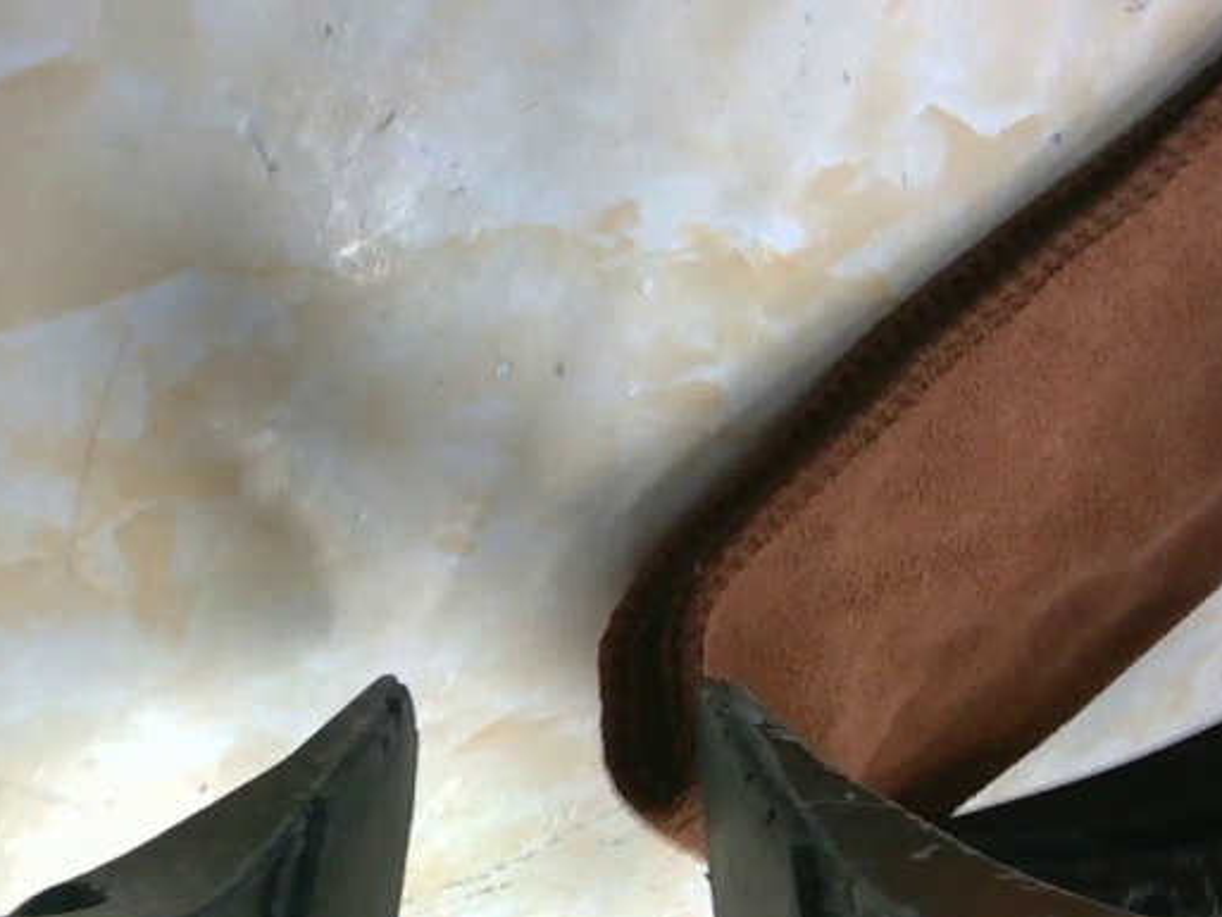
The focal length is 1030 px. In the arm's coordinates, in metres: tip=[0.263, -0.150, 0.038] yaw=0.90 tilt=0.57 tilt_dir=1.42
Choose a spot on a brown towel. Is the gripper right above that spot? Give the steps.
Brown towel: at (1115, 394)
Where the gripper would land: (470, 602)
Offset right in the picture ~ 0.133 m
Offset up in the picture ~ 0.015 m
Picture right, in the arm's axes = (cos(yaw), sin(yaw)) = (cos(0.90), sin(0.90)) = (0.622, 0.783)
Picture up, in the arm's axes = (-sin(yaw), cos(yaw)) = (-0.783, 0.622)
Move = offset right * picture right + offset up * picture up = 0.133 * (0.622, 0.783) + 0.015 * (-0.783, 0.622) = (0.071, 0.113) m
Target = tip + move = (0.263, -0.150) + (0.071, 0.113) = (0.334, -0.037) m
Length of the move = sqrt(0.071**2 + 0.113**2) = 0.133 m
Lined up (within 0.02 m)? 0.133 >= 0.02, so no
